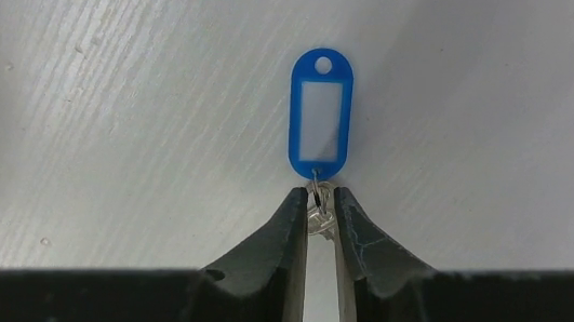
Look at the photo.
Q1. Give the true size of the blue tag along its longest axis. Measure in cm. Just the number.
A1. 4.9

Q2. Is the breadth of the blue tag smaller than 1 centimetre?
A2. no

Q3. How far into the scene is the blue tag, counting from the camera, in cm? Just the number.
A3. 15.0

